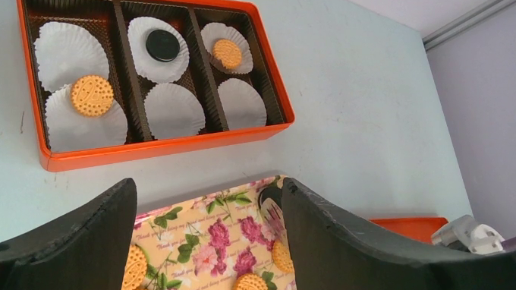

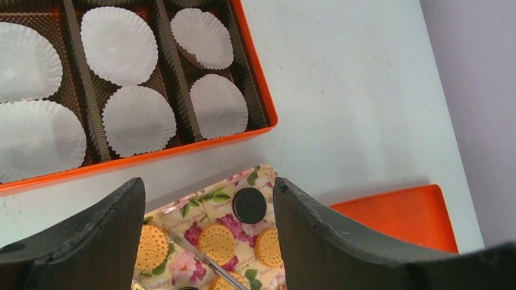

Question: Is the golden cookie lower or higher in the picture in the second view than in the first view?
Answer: lower

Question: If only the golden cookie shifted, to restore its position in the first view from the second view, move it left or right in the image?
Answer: left

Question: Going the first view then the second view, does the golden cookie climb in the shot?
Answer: no

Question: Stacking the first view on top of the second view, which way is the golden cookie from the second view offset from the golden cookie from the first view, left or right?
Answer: right

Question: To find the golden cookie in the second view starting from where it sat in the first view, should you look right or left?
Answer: right

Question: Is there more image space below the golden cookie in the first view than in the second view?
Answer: yes

